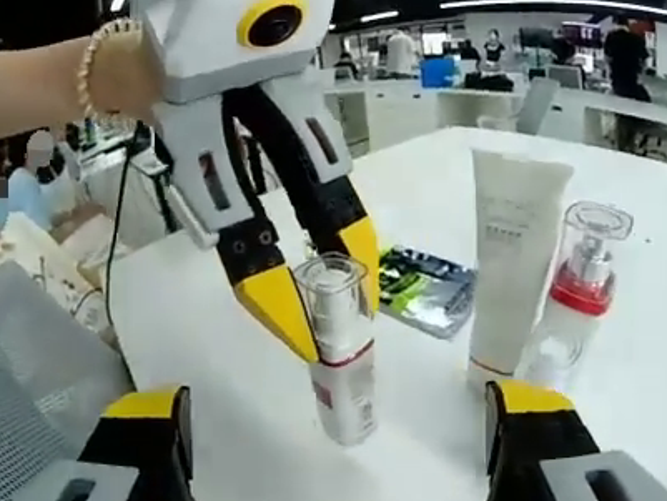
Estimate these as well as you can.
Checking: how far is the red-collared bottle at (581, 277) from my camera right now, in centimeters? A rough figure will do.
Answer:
15 centimeters
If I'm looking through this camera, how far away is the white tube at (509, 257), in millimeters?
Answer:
194 millimeters
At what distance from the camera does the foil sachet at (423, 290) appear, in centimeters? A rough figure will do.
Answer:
38 centimeters
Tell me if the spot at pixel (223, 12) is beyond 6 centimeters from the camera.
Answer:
yes
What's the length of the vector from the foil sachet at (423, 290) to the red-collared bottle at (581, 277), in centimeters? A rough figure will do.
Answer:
24 centimeters
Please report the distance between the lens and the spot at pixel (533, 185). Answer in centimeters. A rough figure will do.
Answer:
17 centimeters
